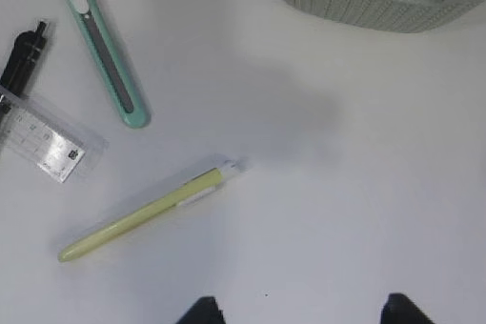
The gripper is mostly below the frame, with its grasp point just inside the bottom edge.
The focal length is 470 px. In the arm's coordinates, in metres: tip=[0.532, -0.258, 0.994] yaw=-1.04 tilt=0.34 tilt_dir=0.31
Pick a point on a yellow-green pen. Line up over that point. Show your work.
Yellow-green pen: pixel (202, 185)
Spot straight below the gripper: (270, 220)
Gap right in the picture ≈ -0.045 m
Gap up in the picture ≈ 0.024 m
Picture right, in the arm's axes = (cos(yaw), sin(yaw)) = (cos(-1.04), sin(-1.04)) = (0.506, -0.862)
Picture up, in the arm's axes = (-sin(yaw), cos(yaw)) = (0.862, 0.506)
Move = gap right × picture right + gap up × picture up = -0.045 × (0.506, -0.862) + 0.024 × (0.862, 0.506) = (-0.002, 0.051) m
New position = tip + move = (0.532, -0.258) + (-0.002, 0.051) = (0.530, -0.207) m
Distance to move = √((-0.002)² + 0.051²) = 0.051 m
Lined up before moving (within 0.02 m)? 0.051 ≥ 0.02, so no
